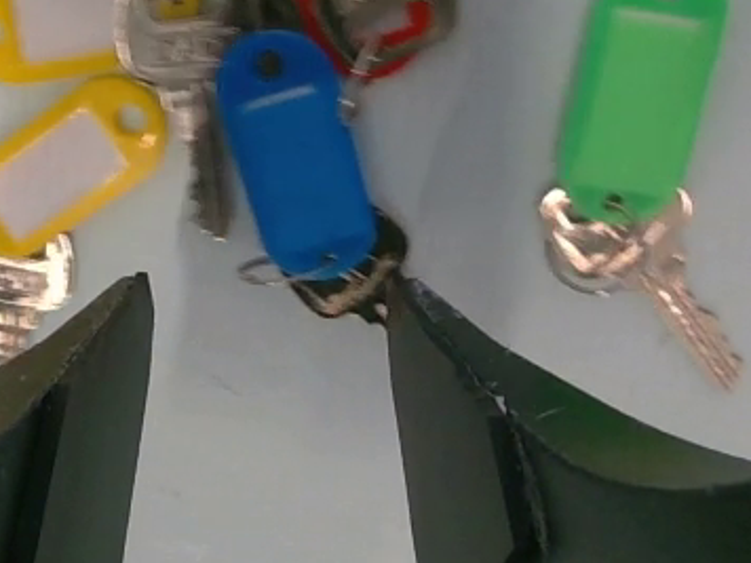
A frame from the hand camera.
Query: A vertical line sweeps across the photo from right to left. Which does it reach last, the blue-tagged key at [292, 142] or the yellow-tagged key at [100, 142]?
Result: The yellow-tagged key
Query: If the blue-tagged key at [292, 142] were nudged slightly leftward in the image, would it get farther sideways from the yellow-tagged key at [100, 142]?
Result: No
